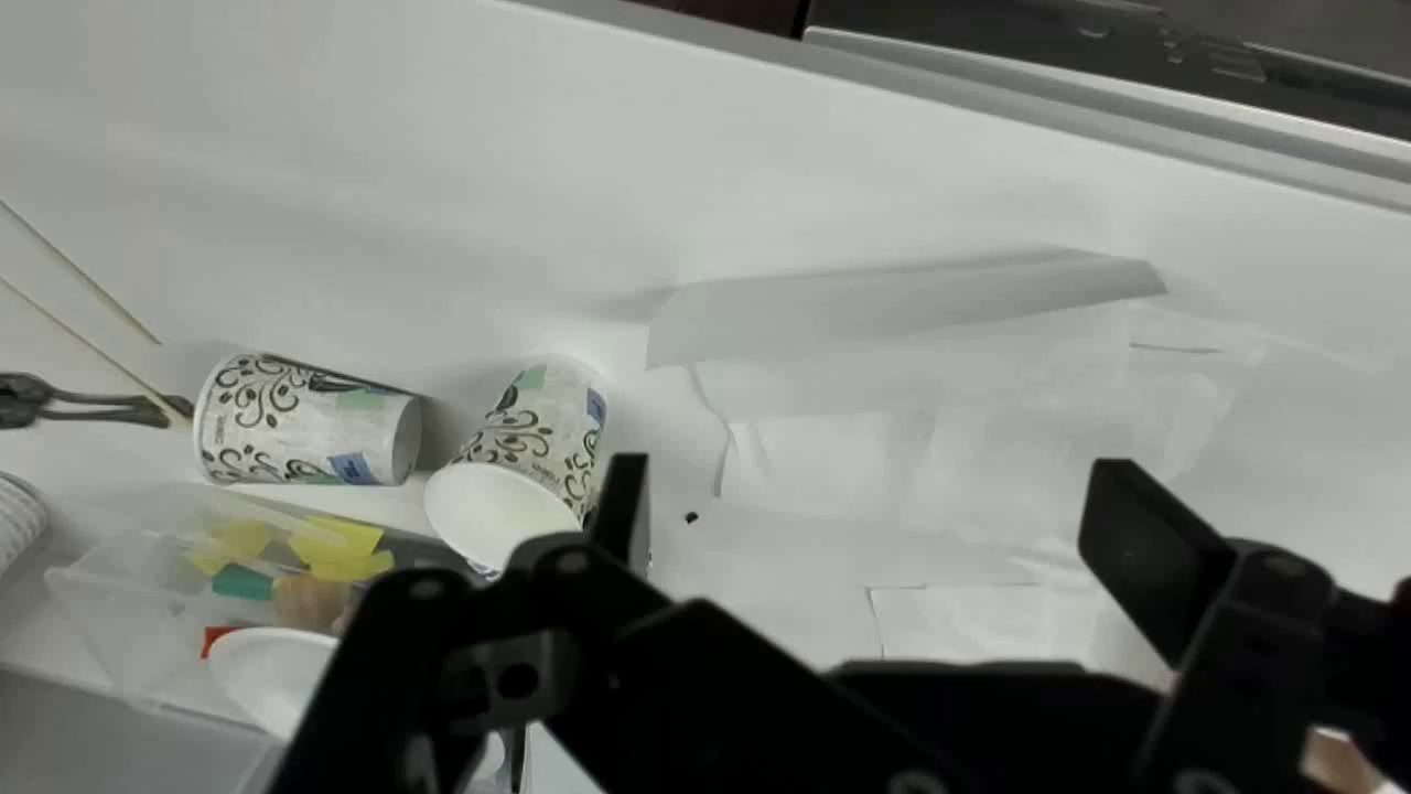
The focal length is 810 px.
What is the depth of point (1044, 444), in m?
0.478
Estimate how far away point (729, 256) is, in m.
0.434
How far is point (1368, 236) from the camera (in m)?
0.370
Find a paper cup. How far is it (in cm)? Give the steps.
Location: (301, 426)
Edges: (306, 483), (308, 368)
Size in the image = √((308 - 306)² + (483 - 368)²) = 115 px
Real size ≈ 7.4 cm
Depth = focal length · real size / size in the image = 810 · 7.4 / 115 = 52.1 cm
